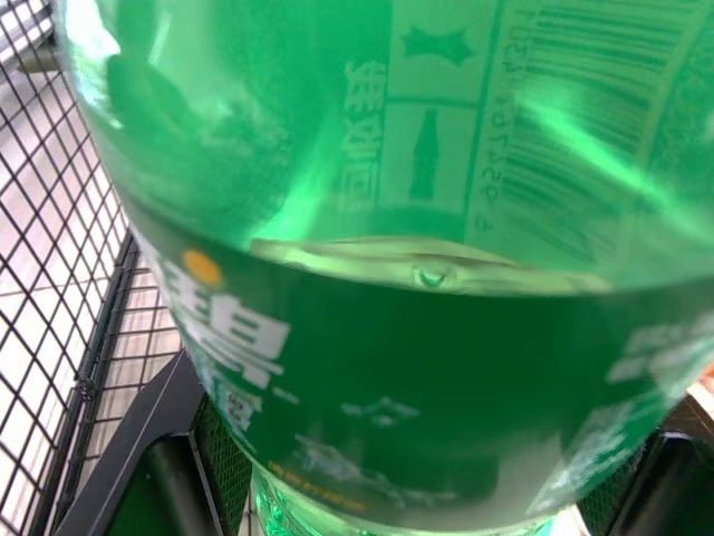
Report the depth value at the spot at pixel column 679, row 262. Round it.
7 centimeters
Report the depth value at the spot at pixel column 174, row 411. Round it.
6 centimeters
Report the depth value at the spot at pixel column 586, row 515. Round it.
8 centimeters
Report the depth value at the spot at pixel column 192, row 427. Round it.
6 centimeters
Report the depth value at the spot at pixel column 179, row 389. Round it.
7 centimeters
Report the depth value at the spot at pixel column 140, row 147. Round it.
7 centimeters
